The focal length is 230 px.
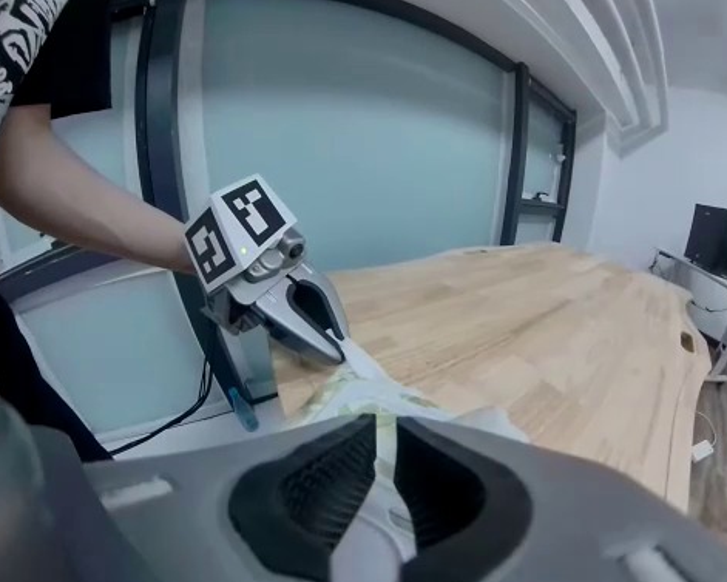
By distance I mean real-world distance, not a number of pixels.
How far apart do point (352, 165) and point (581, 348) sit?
96.7 centimetres

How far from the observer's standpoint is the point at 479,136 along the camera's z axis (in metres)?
1.116

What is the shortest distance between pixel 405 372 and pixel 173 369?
3.515ft

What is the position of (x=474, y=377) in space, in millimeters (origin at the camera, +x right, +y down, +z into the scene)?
(133, 104, 250)

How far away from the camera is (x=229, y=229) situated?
0.170 metres

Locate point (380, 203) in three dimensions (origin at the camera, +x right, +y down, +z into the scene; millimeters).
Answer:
(74, -402, 1030)

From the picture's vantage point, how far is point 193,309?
2.349ft

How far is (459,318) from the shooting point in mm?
377

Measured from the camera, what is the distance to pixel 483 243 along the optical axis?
1442 millimetres

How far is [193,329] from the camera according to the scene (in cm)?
73.6

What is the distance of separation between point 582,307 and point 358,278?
524mm

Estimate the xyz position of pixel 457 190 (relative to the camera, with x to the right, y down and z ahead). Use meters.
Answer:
(0.517, -0.566, 1.190)

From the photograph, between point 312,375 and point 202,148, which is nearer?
point 312,375

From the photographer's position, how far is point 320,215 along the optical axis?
93.7cm

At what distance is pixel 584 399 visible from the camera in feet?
0.623

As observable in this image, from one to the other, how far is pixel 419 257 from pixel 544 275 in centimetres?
72.1

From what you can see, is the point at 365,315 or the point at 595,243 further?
the point at 595,243

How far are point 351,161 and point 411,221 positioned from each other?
0.419m

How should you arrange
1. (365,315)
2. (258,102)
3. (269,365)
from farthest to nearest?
(269,365)
(258,102)
(365,315)

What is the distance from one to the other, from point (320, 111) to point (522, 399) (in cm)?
104.7

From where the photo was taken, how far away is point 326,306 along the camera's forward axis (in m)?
0.251

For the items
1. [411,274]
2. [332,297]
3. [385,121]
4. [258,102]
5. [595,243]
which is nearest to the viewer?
[332,297]

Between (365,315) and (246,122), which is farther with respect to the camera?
(246,122)
